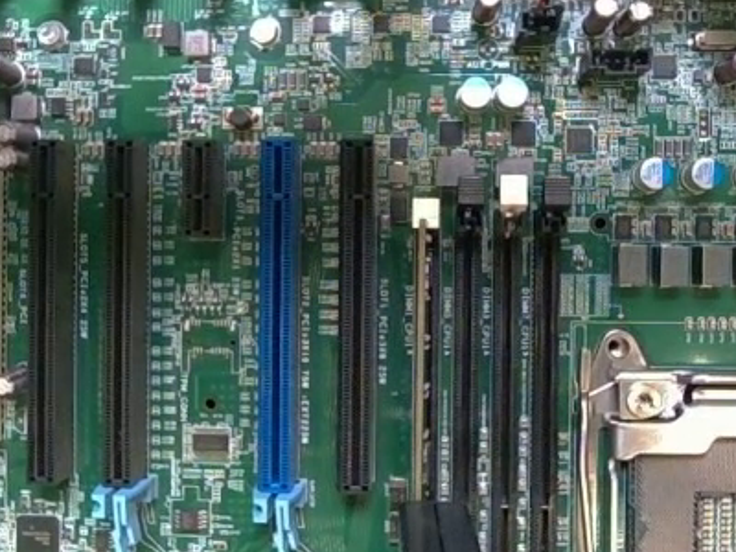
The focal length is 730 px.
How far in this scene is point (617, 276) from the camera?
18.5 cm

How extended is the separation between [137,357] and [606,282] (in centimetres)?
12.5

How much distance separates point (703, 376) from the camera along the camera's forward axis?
183 millimetres

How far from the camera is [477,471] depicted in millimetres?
190

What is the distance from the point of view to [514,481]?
189 mm

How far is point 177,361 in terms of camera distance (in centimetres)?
19.6

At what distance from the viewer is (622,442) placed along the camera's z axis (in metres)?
0.184

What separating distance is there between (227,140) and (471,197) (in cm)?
6.9

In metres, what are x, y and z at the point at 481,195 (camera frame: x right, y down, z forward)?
(0.027, -0.019, 0.171)

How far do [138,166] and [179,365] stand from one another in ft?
0.177

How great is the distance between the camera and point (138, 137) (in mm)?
192

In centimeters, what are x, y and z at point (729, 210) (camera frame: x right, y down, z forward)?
(9.4, -1.7, 18.5)

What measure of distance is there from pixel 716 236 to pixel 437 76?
3.31 inches

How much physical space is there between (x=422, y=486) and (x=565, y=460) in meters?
0.038

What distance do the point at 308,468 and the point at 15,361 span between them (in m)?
0.085

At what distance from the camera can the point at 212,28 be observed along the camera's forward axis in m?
0.194

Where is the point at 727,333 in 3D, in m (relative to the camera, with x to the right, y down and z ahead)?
(0.093, 0.015, 0.186)

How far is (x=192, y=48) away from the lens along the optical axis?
193 mm
